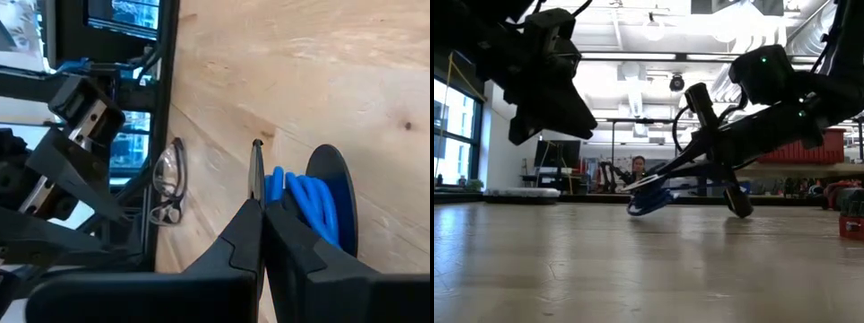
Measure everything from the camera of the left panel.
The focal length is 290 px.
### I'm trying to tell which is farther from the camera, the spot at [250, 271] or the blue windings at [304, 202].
the blue windings at [304, 202]

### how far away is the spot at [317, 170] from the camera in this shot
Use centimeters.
14 cm

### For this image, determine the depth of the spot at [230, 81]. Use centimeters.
25 cm

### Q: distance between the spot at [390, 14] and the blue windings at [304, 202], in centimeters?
8 cm

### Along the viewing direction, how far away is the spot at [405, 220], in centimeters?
10 cm

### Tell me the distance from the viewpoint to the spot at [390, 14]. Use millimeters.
110 mm

